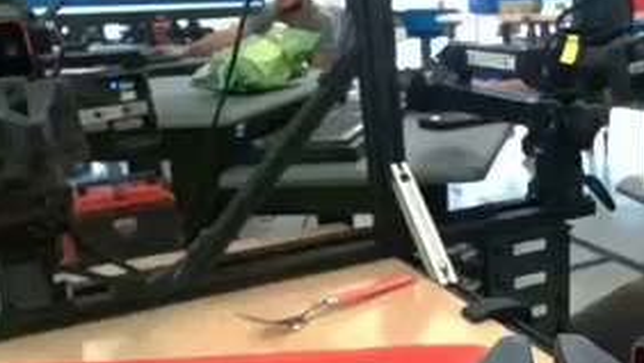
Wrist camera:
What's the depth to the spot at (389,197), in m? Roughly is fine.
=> ~0.82 metres.
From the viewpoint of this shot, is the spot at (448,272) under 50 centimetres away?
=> Nope.
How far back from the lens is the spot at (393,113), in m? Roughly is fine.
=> ~0.80 metres.
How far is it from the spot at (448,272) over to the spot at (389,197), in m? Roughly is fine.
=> ~0.12 metres.
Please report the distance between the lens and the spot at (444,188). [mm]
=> ~907 millimetres.
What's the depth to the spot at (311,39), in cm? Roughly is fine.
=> ~131 centimetres.
